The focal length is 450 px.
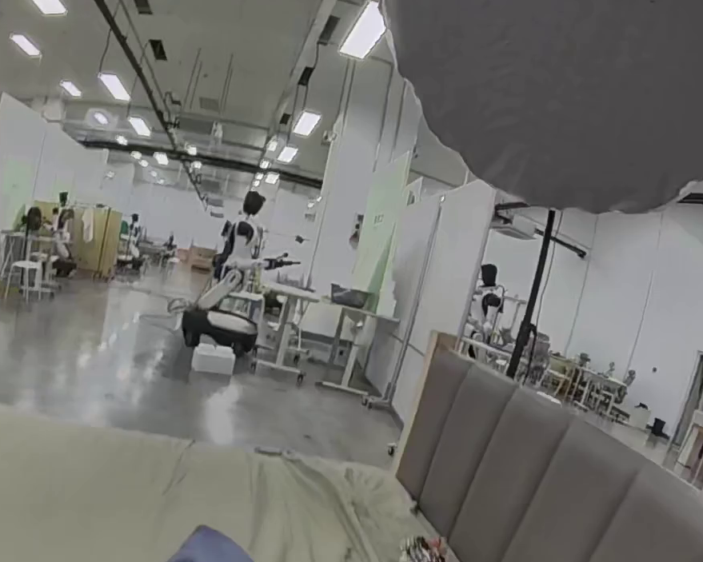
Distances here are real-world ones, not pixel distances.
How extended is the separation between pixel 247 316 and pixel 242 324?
0.39 meters

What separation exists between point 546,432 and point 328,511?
1.438ft

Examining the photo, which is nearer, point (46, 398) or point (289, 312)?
point (46, 398)

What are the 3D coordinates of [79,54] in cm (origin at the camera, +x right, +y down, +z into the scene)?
(-390.7, -394.1, 598.4)

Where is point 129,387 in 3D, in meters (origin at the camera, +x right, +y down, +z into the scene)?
(-1.400, 0.644, 2.578)

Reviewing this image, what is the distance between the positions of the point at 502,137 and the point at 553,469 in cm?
77.8

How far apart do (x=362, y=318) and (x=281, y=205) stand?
133.49 inches

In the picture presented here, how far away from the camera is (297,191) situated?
723.0 centimetres

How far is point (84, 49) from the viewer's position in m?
5.90

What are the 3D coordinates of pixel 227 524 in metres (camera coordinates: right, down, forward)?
(-0.197, 0.407, 0.667)

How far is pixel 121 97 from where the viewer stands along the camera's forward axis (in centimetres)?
659.5

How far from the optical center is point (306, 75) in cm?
664.9

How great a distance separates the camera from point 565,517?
568 millimetres

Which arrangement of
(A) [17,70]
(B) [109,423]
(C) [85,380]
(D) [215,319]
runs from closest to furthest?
(B) [109,423] < (C) [85,380] < (D) [215,319] < (A) [17,70]

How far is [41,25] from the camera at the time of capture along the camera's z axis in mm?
5186

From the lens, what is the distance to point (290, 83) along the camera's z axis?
7069 mm

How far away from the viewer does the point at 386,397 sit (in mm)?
3642

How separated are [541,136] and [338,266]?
482.2 centimetres

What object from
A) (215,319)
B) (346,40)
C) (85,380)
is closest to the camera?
(85,380)

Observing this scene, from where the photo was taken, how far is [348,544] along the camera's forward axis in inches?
27.74

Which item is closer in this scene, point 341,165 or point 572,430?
point 572,430

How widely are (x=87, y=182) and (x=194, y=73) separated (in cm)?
257.5

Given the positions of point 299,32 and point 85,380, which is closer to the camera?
point 85,380
